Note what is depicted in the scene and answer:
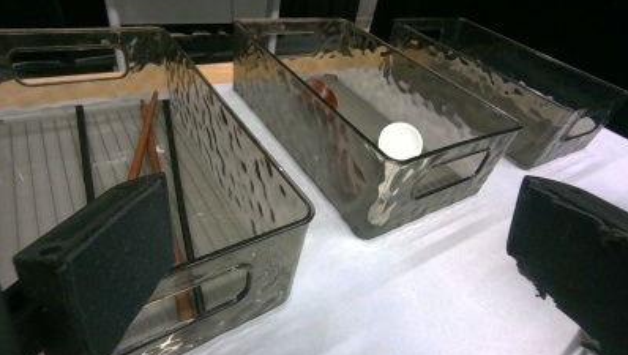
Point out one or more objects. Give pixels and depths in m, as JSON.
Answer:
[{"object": "white spoon", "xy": [399, 141], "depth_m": 0.340}]

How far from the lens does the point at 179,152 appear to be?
0.967 feet

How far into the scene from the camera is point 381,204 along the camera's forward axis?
0.236m

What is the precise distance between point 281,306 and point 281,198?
0.227 ft

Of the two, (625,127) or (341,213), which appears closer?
(341,213)

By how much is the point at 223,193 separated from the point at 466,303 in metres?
0.192

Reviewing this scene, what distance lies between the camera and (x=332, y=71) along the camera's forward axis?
18.44 inches

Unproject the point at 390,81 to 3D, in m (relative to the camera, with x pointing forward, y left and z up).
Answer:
(0.392, -0.087, 0.110)

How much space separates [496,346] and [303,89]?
220mm

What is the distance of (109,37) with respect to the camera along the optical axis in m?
0.288

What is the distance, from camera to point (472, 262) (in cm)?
26.2

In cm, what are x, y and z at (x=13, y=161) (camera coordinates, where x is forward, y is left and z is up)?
(25.4, 22.8, 1.2)

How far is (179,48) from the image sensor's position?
282 millimetres

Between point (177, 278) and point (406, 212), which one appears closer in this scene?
point (177, 278)

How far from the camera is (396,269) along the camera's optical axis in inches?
9.64

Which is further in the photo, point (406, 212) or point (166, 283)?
point (406, 212)

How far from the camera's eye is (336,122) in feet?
0.802

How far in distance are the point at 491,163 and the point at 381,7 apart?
138.6cm
